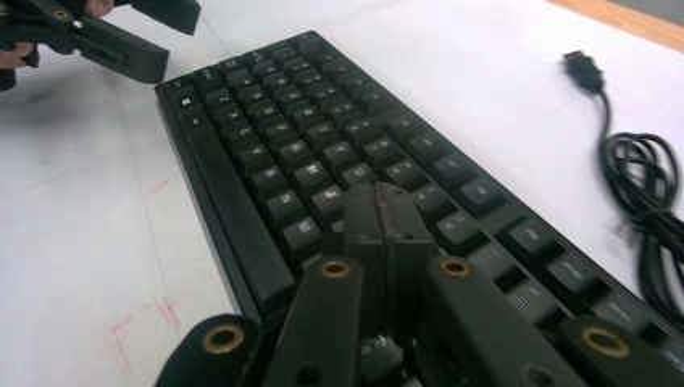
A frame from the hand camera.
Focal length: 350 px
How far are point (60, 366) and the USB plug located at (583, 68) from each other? 34.0cm
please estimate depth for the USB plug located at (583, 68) The depth is 24.6cm.
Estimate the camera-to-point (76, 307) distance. I'd say 15.4cm.
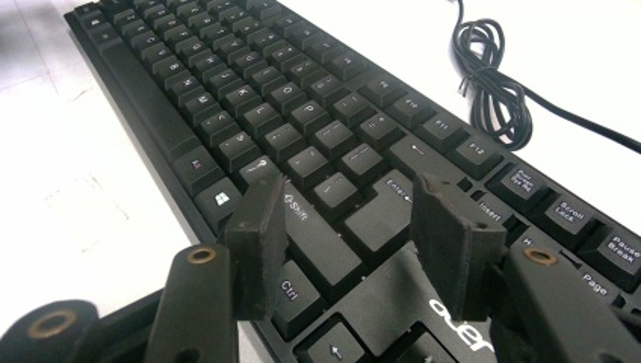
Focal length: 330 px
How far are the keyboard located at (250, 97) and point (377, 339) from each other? 12.6cm
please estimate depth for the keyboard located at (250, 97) The depth is 16.9cm.
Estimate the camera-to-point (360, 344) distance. I'd say 10.5cm.
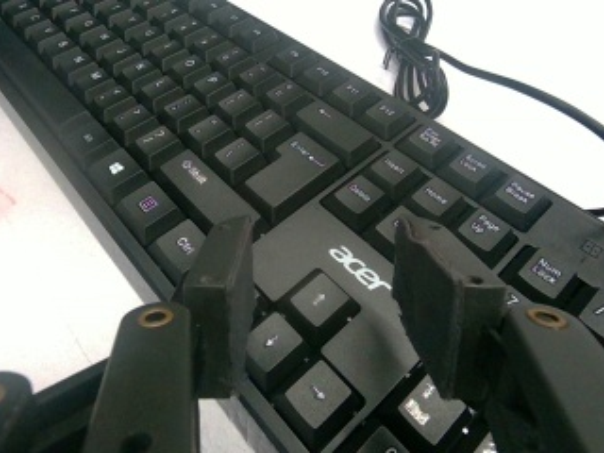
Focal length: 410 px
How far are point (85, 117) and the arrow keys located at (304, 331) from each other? 13.1cm
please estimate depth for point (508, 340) The depth is 6.6cm.
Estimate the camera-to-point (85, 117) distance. I'd say 17.2cm.
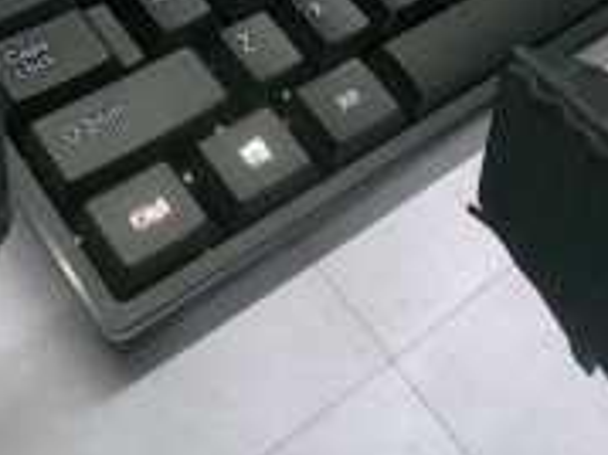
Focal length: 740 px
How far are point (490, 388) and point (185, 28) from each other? 9.2cm
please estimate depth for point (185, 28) The depth is 14.5cm.
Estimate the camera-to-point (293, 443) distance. I'd say 13.4cm.
